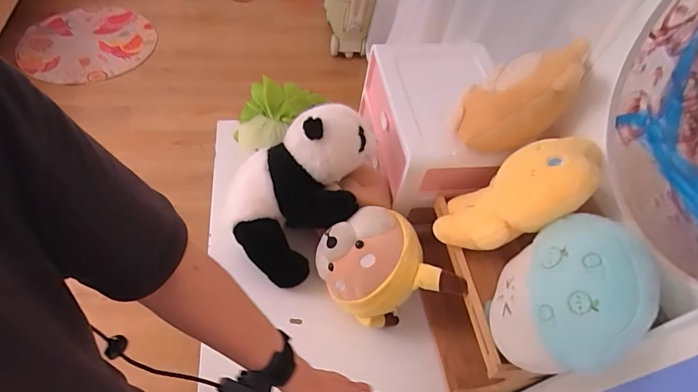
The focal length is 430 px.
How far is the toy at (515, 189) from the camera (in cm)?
63.5
